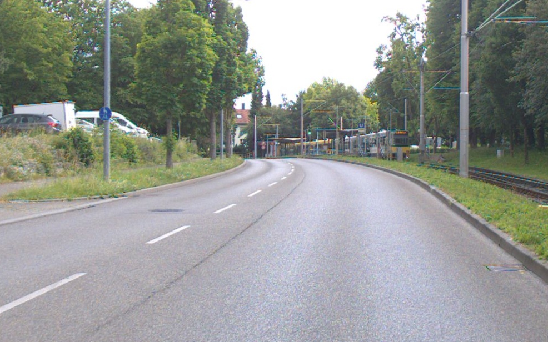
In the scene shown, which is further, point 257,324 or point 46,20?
point 46,20

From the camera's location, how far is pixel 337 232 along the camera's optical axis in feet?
50.5

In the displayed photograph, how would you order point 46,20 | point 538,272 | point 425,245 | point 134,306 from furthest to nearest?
1. point 46,20
2. point 425,245
3. point 538,272
4. point 134,306

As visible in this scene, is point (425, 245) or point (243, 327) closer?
point (243, 327)

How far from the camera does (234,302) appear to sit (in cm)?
878

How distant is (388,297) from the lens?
8881mm

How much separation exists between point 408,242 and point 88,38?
69830 mm

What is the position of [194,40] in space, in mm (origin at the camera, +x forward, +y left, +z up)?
(35222, 3087, 4867)

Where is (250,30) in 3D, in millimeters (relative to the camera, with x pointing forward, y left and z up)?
(65026, 1688, 9681)

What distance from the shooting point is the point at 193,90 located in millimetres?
36709

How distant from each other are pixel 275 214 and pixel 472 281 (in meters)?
9.53

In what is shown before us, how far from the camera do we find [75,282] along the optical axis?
9.89 m

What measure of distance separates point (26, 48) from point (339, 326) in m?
65.8

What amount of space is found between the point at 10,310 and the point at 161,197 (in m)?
17.7

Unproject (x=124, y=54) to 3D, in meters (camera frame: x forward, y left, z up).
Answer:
(80.14, 13.17, 9.85)

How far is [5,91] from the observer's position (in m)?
70.1

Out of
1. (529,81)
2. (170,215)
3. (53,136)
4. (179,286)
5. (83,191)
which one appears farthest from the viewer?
(529,81)

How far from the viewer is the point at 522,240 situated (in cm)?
1259

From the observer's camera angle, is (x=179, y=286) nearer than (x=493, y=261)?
Yes

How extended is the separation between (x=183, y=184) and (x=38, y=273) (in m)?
22.4

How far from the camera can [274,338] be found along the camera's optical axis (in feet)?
23.3

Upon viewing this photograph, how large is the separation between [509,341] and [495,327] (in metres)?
0.54

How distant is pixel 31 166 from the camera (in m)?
32.3
